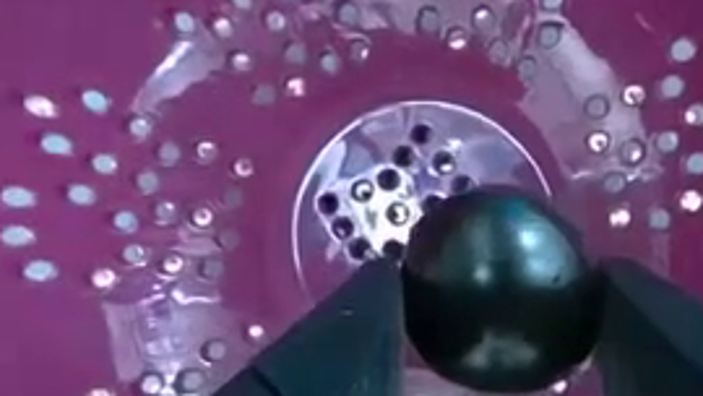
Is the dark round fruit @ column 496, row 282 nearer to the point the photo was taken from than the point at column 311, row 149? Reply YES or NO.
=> YES
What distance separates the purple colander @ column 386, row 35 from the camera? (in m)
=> 0.152 meters
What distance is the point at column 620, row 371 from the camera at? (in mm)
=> 93 millimeters
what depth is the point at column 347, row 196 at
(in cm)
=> 15.8 centimeters
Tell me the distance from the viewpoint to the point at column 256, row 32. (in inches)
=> 6.0 inches
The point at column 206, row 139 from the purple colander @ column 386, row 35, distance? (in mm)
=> 38 millimeters
